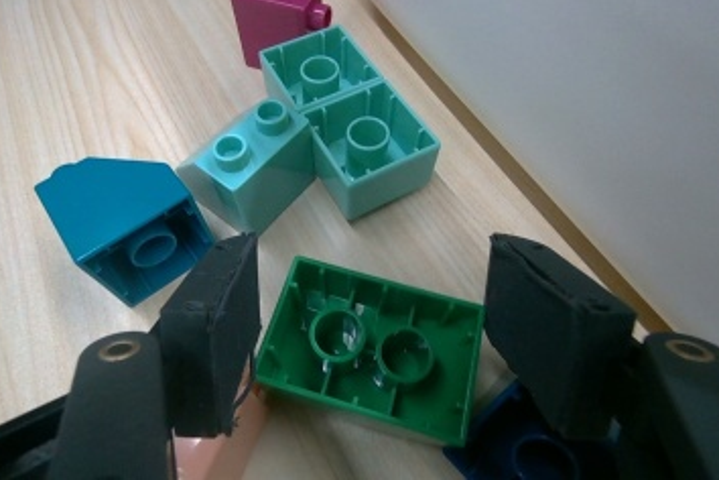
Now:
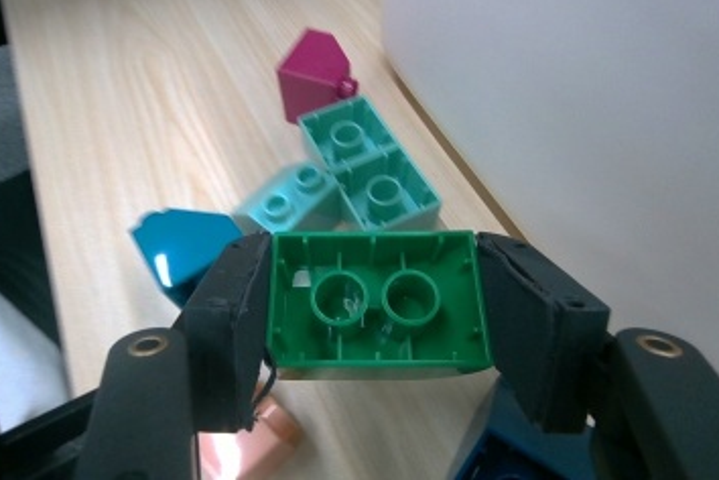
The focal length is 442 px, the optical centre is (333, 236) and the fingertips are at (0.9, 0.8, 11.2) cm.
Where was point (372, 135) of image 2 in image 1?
[350, 71]
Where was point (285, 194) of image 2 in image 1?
[241, 135]
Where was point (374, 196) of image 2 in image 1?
[355, 139]
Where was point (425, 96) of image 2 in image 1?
[413, 26]
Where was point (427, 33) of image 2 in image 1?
out of view
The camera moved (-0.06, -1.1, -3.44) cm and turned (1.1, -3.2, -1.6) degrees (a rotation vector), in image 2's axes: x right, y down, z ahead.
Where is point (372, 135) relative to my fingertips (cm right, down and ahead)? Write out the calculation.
In image 1: (350, 71)
Lens distortion: small
With the camera's turn undone = (350, 71) rotated by (-1.1, 3.2, 1.6) degrees = (379, 81)
Disparity in y = 81 − 135 = -54 px
Pixels from centre = 81 − 236 = -155 px
Depth = (focal length × move down − pixels from centre × move ahead) / disparity = (442 × (-1.1) − (-155) × (-3.44)) / (-54) = (-486.2 − 533.2) / (-54) = -1019.4 / (-54) = 18.9 cm
Right of the camera = (x − centre x) × depth / focal length = (372 − 333) × 18.9 / 442 = 1.7 cm
Down from the camera = (y − centre y) × depth / focal length = (135 − 236) × 18.9 / 442 = -4.3 cm
From the fingertips = (right, down, depth) − fingertips = (1.7, -4.3, 18.9) − (0.9, 0.8, 11.2) = (0.8, -5.1, 7.7) cm
Is that point where the fingertips would close? no
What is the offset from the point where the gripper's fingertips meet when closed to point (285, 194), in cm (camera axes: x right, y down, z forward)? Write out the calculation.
In image 1: (241, 135)
Lens distortion: small
With the camera's turn undone = (241, 135) rotated by (-1.1, 3.2, 1.6) degrees = (269, 143)
Disparity in y = 143 − 194 = -51 px
Pixels from centre = 143 − 236 = -93 px
Depth = (focal length × move down − pixels from centre × move ahead) / disparity = (442 × (-1.1) − (-93) × (-3.44)) / (-51) = (-486.2 − 319.92) / (-51) = -806.12 / (-51) = 15.8 cm
Right of the camera = (x − centre x) × depth / focal length = (285 − 333) × 15.8 / 442 = -1.7 cm
Down from the camera = (y − centre y) × depth / focal length = (194 − 236) × 15.8 / 442 = -1.5 cm
From the fingertips = (right, down, depth) − fingertips = (-1.7, -1.5, 15.8) − (0.9, 0.8, 11.2) = (-2.6, -2.3, 4.6) cm
Is that point where the fingertips would close? no
